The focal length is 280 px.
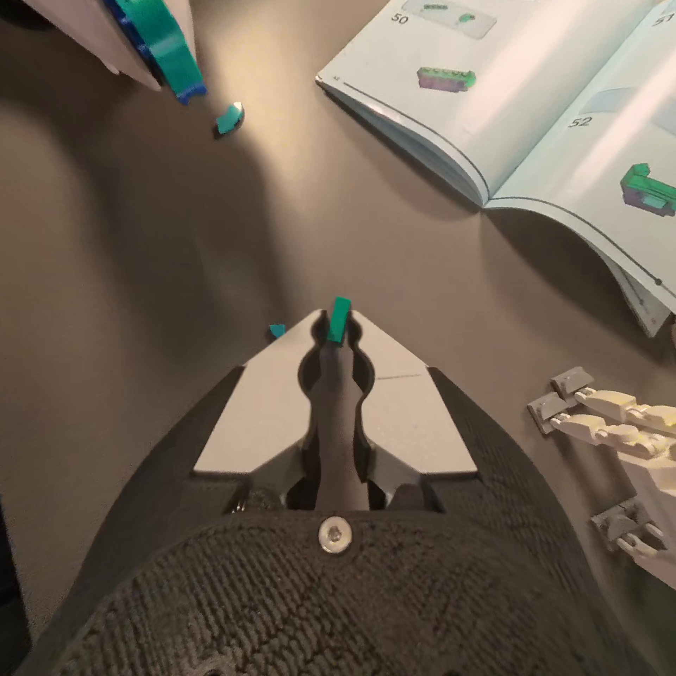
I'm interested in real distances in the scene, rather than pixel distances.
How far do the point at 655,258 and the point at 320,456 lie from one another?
0.19 metres

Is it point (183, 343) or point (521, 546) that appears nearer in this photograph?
point (521, 546)

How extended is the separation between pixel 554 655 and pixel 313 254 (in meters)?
0.16

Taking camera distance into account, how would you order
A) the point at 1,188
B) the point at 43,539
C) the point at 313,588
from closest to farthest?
the point at 313,588 < the point at 43,539 < the point at 1,188

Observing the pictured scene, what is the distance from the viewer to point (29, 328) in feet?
0.51

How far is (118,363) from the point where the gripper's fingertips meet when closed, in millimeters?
122

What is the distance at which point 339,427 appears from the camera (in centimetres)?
15.0

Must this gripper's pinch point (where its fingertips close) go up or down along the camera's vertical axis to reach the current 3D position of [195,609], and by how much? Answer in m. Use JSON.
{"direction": "down", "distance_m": 0.054}

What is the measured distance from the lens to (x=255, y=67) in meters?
0.17

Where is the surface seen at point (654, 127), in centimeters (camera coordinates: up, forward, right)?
(10.4, 14.0, 15.6)

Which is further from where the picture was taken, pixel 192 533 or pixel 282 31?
pixel 282 31

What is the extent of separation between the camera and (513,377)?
15.2 centimetres

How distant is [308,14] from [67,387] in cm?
26.1

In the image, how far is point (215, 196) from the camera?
0.537ft

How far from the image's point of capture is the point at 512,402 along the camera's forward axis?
0.15 m

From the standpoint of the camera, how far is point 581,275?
15.8 centimetres

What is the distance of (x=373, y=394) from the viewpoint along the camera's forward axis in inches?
3.35

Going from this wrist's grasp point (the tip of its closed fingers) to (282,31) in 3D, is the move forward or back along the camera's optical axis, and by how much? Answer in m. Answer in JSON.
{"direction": "forward", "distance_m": 0.021}

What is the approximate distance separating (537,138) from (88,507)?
316mm

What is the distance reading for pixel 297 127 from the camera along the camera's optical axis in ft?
0.55

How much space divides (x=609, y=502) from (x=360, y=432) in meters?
0.16

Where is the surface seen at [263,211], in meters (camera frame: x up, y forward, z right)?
(0.073, 0.163, -0.043)

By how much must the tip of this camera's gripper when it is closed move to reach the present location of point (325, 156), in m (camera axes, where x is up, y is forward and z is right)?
(0.093, 0.013, -0.007)

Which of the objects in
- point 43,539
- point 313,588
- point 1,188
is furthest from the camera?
point 1,188

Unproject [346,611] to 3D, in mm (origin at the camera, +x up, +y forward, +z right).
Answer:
(-40, 42, 1)

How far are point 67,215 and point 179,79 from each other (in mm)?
148

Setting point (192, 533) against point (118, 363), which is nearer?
point (192, 533)
